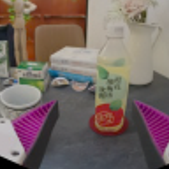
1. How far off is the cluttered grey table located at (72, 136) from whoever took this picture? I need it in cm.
30 cm
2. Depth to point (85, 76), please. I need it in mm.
517 mm
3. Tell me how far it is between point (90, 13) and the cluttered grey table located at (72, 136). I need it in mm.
1180 mm
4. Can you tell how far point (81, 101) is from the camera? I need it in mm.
428 mm
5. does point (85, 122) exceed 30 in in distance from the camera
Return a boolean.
False
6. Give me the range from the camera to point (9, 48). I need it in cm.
97 cm
